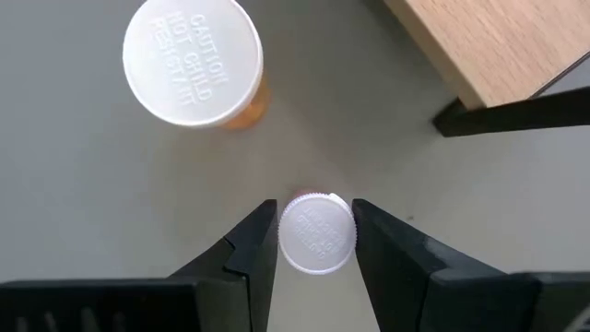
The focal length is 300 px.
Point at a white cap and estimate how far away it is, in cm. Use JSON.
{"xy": [316, 234], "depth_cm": 10.2}
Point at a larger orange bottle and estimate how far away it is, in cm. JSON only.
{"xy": [193, 64], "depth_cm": 9.4}
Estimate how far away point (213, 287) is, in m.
0.042
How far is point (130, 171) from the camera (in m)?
0.167
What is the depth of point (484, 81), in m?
0.115
